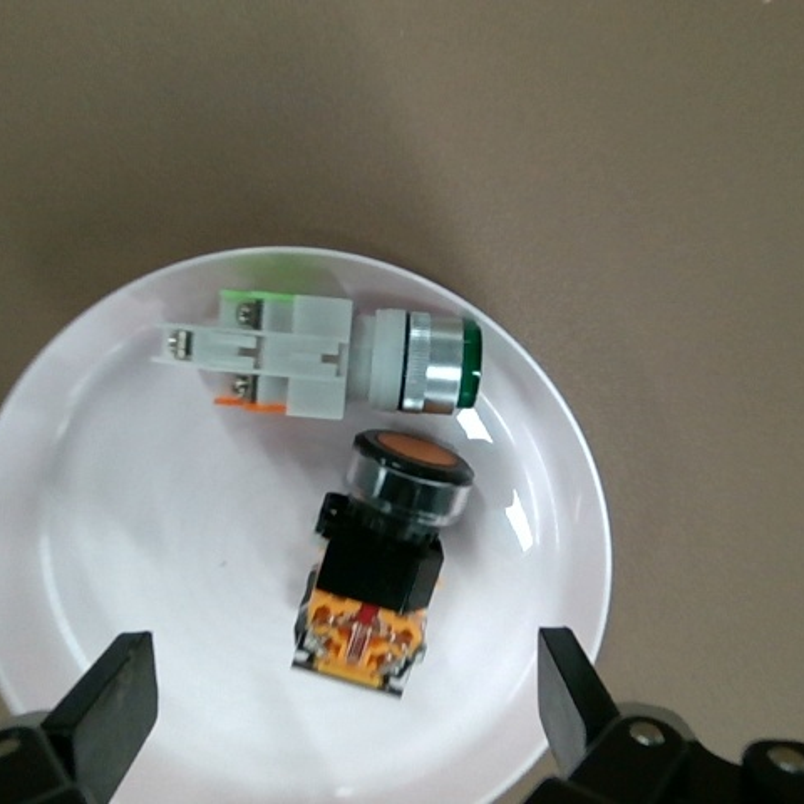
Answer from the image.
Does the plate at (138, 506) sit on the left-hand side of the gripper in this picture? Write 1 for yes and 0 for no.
1
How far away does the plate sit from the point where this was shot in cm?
19.9
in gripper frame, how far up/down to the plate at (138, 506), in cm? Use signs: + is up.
2.4
